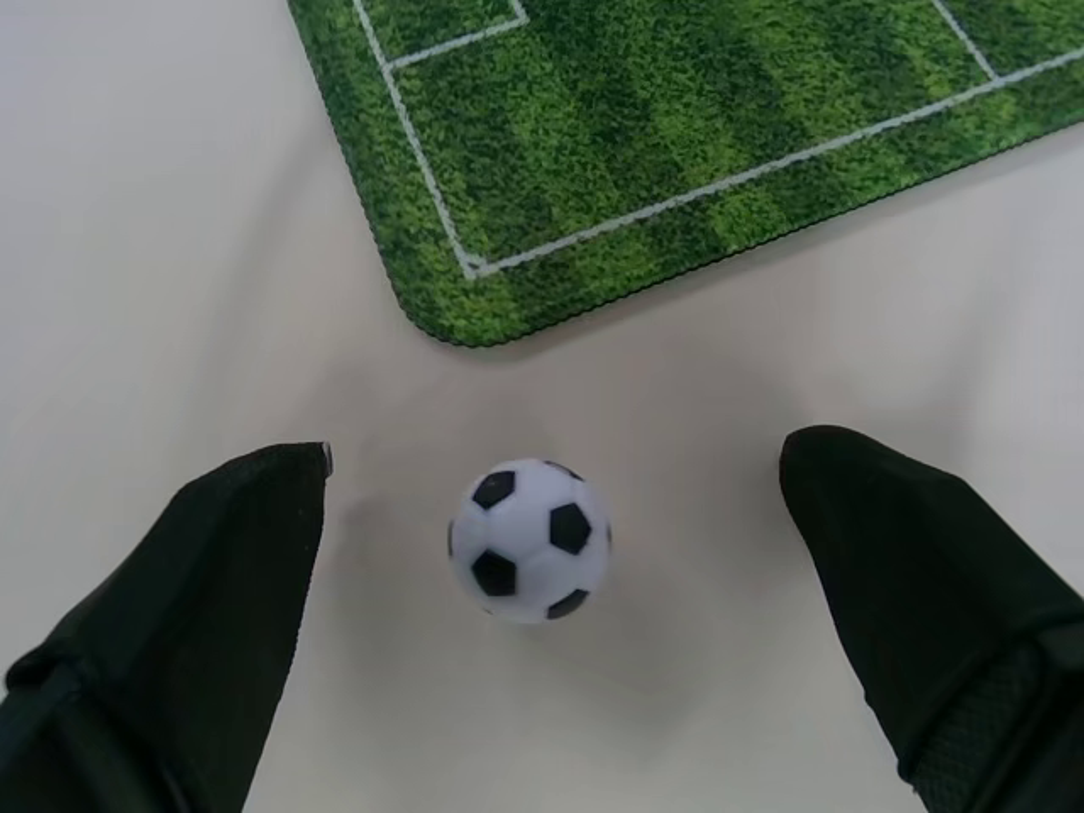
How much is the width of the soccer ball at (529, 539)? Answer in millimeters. 22
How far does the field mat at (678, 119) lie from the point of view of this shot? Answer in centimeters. 12.2
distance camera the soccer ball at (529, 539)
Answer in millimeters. 88
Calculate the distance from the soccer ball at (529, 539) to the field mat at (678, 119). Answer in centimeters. 8.3
